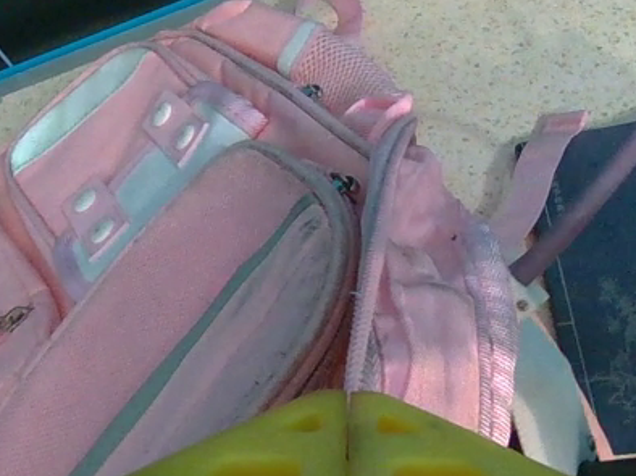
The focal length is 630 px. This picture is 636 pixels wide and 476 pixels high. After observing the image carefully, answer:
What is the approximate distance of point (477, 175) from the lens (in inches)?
15.43

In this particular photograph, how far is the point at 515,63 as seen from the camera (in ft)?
1.384

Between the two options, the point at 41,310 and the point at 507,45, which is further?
the point at 507,45

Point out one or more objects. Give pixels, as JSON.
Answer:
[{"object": "bag", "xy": [192, 276]}]

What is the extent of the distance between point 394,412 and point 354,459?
0.52 inches

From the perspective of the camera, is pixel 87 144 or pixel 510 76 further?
pixel 510 76

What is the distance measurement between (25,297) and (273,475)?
0.911 feet

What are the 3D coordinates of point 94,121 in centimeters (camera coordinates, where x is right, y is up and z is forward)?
(-11.9, 6.2, 33.5)

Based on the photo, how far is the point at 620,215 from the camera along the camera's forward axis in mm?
355

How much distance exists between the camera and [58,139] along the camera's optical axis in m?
0.338

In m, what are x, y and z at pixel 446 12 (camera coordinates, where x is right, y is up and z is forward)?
(0.094, 0.165, 0.447)

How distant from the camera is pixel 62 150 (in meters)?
0.336

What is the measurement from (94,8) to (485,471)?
511 millimetres

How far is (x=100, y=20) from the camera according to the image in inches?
19.77

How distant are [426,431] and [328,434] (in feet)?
0.039

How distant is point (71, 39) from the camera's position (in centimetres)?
50.7

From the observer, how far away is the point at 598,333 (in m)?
0.336

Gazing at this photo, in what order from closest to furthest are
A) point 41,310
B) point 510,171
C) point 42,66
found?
point 41,310 < point 510,171 < point 42,66
